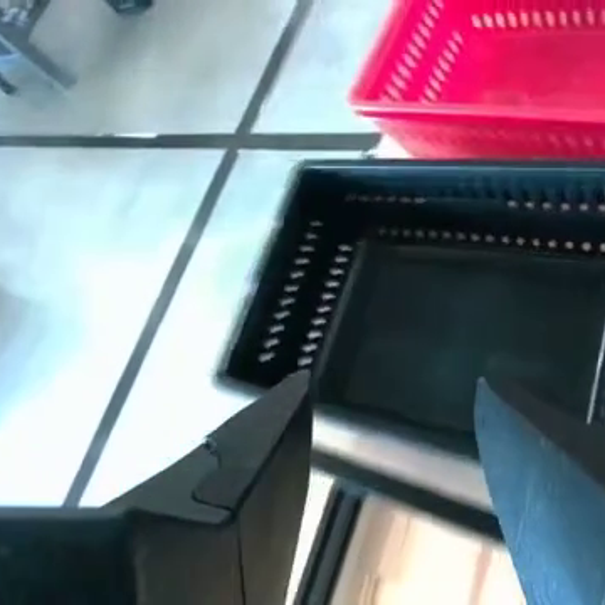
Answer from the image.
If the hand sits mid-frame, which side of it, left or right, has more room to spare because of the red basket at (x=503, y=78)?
left

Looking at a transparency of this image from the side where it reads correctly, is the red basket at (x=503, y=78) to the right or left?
right

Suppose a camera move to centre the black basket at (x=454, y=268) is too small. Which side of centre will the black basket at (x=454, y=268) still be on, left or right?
right

